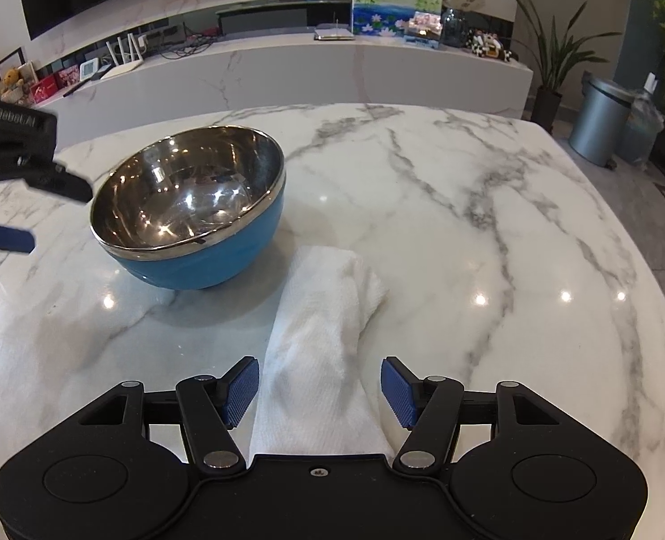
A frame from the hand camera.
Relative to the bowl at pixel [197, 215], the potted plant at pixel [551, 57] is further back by eighty-five centimetres.
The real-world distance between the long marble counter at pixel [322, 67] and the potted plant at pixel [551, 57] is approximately one hundred seven centimetres.
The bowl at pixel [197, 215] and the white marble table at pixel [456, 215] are twenty-one centimetres apart.
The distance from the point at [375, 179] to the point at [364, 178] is one centimetre.
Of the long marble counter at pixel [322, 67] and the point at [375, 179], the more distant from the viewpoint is the long marble counter at pixel [322, 67].
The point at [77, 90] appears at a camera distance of one hundred five centimetres.
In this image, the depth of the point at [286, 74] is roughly one hundred sixteen centimetres.
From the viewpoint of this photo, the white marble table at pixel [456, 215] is twenty-seven centimetres away.
